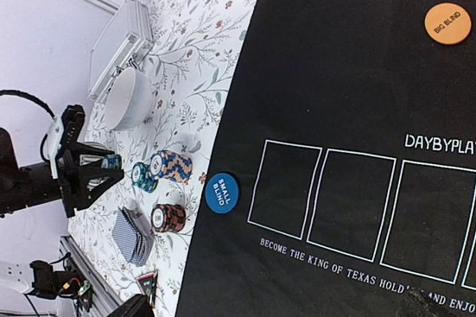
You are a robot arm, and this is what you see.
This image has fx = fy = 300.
<question>If this photo were flipped left to right, which half would the white bowl at (130, 103) appear in, left or right?</question>
<answer>right</answer>
<question>Pushing the white bowl at (130, 103) from its right side in the image, would it travel toward the middle or the edge of the photo?</question>
<answer>the edge</answer>
